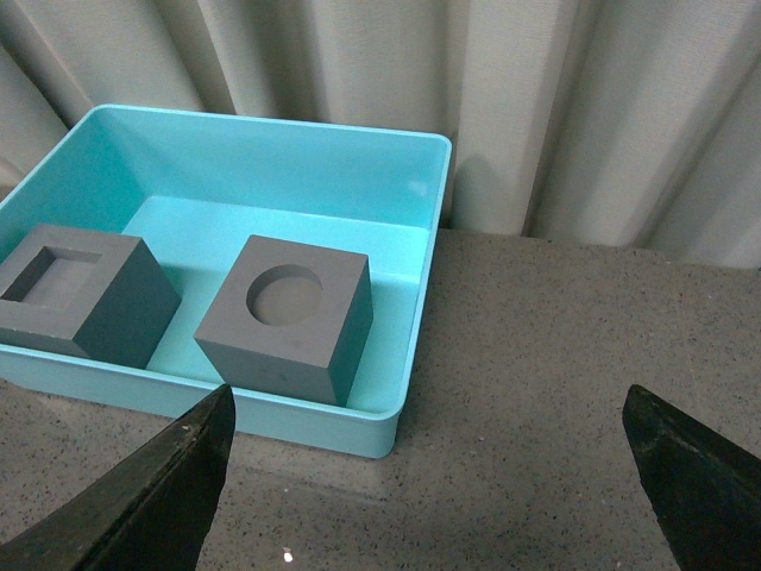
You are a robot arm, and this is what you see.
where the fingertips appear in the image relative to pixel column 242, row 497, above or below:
above
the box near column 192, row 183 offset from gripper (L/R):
7.8 inches to the left
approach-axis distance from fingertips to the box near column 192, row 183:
15.1 inches
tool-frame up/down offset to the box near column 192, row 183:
2.9 inches down
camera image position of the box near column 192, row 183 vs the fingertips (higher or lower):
higher
